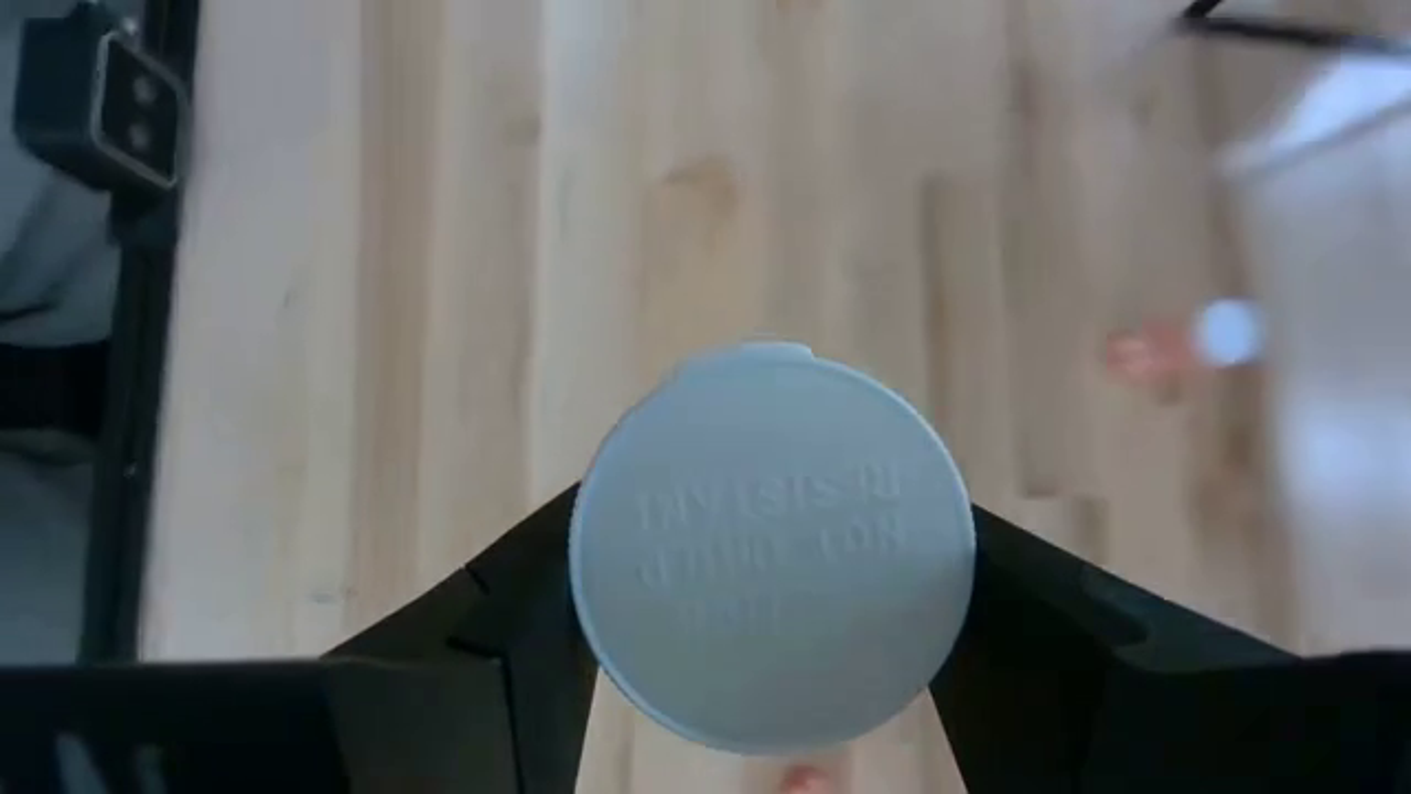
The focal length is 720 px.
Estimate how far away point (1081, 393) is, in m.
0.342
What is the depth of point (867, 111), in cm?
34.4
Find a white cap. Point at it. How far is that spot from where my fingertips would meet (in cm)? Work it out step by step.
Where the fingertips would meet: at (769, 516), depth ≈ 10.9 cm
White cap: at (772, 539), depth ≈ 8.0 cm
Forward = object depth - fingertip depth = 8.0 - 10.9 = -2.9 cm
Right of the fingertips ≈ -0.2 cm
Down from the fingertips ≈ -0.2 cm
Total distance = sqrt(forward^2 + right^2 + down^2) = sqrt((-2.9)^2 + (-0.2)^2 + (-0.2)^2) = 2.9 cm
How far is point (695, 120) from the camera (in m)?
0.329
